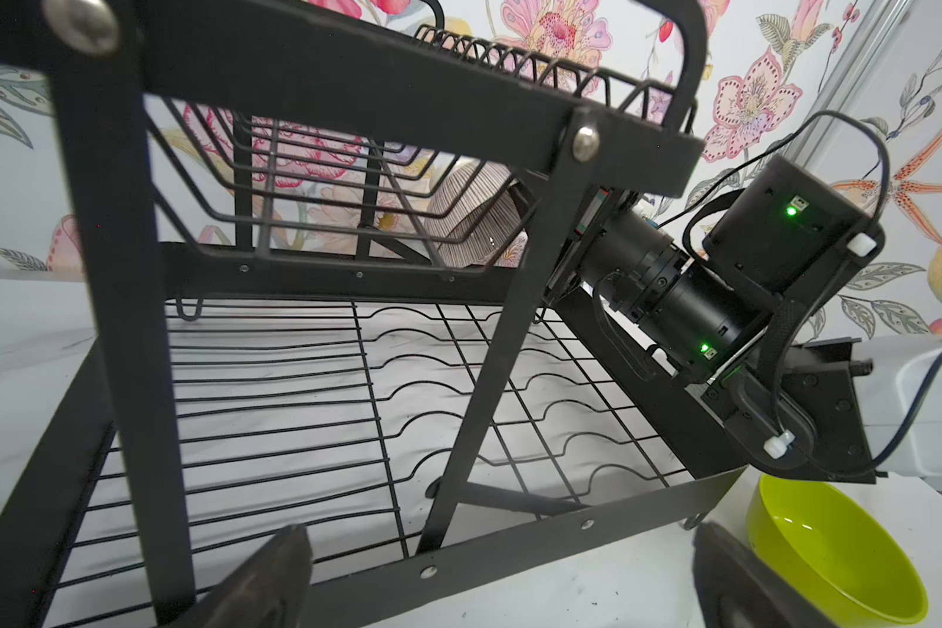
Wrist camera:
Q1. I need to know whether the dish rack at (317, 356) is less than 130 mm from the hand's fingertips. (Y/N)
A1. N

Q2. left/right distance from the fingertips to the bowl at (816, 538)
Answer in millimetres. Positive means left.
A2. -271

Q3. How far ahead along the tool axis is the bowl at (816, 538) from the TCP, in millimetres?
A3. 162

